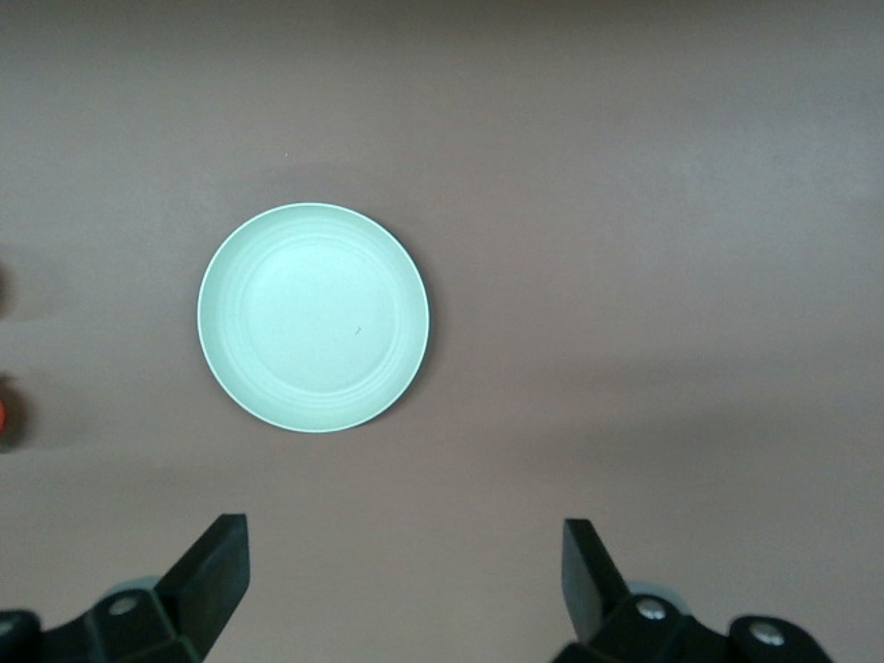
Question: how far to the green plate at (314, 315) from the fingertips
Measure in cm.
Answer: Approx. 40.6 cm

